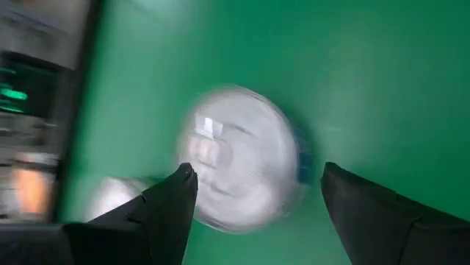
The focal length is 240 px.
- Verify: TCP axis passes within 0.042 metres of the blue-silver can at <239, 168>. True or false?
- True
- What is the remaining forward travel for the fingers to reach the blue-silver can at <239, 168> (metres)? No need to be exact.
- Around 0.04 metres
